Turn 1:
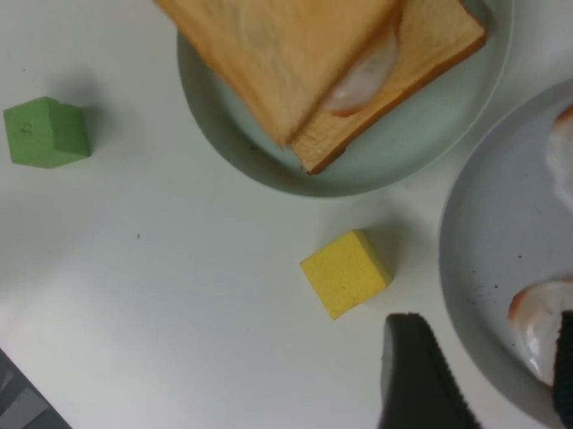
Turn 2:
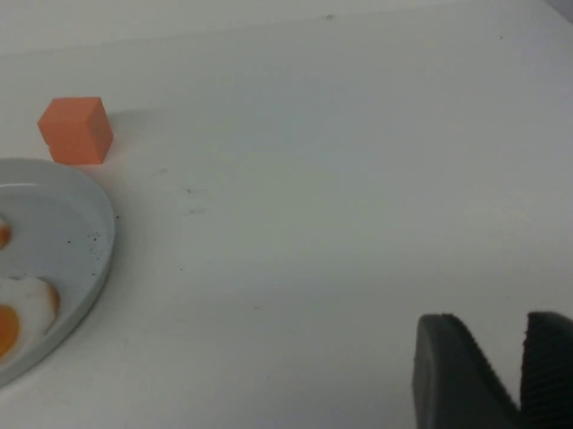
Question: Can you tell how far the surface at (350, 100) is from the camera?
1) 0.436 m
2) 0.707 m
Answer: 1) 0.436 m

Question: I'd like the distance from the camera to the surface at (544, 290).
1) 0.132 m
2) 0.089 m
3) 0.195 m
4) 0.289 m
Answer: 4) 0.289 m

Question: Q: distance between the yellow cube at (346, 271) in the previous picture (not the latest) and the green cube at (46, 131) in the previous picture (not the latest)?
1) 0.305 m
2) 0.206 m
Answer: 2) 0.206 m

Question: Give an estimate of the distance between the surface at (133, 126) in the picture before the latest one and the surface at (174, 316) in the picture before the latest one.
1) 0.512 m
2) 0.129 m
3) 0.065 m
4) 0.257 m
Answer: 2) 0.129 m

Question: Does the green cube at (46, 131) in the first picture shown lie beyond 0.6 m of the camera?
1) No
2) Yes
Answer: 1) No

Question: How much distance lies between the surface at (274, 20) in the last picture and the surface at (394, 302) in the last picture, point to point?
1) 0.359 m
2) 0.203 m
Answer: 1) 0.359 m

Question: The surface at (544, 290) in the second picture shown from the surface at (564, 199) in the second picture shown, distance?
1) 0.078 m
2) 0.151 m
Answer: 1) 0.078 m

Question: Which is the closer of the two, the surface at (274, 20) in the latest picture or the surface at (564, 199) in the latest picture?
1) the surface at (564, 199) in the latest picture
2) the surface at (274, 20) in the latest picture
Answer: 1) the surface at (564, 199) in the latest picture

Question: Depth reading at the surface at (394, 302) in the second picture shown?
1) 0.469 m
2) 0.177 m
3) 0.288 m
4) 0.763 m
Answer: 3) 0.288 m

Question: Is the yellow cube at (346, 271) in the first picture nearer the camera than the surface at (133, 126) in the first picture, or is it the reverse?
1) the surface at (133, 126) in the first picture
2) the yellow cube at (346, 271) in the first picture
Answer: 2) the yellow cube at (346, 271) in the first picture

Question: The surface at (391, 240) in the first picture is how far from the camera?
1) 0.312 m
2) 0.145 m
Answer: 1) 0.312 m

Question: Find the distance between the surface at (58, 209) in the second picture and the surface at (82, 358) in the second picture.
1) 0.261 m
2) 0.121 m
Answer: 2) 0.121 m

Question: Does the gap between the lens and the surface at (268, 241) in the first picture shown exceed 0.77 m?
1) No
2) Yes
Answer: 1) No

